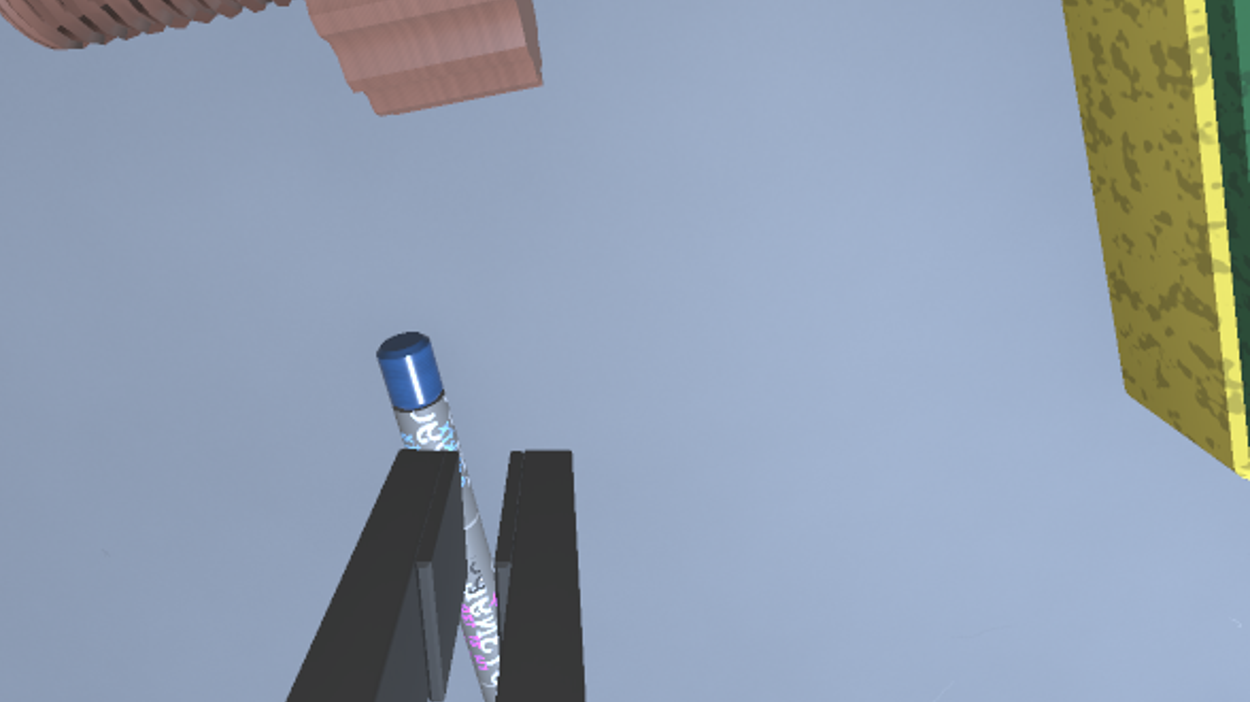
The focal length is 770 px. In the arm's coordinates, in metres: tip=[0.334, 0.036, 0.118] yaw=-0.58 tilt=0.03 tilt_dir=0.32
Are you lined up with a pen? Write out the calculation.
Pen: at (436, 430)
Where the gripper would land: (516, 328)
Gap right in the image ≈ -0.013 m
Gap up in the image ≈ -0.015 m
Image right, in the arm's axes = (cos(yaw), sin(yaw)) = (cos(-0.58), sin(-0.58)) = (0.836, -0.548)
Image up, in the arm's axes = (-sin(yaw), cos(yaw)) = (0.548, 0.836)
Move = gap right × image right + gap up × image up = -0.013 × (0.836, -0.548) + (-0.015) × (0.548, 0.836) = (-0.019, -0.005) m
New position = tip + move = (0.334, 0.036) + (-0.019, -0.005) = (0.315, 0.031) m
Length of the move = √((-0.019)² + (-0.005)²) = 0.01965 m
Lined up (within 0.02 m)? 0.01965 < 0.02, so yes
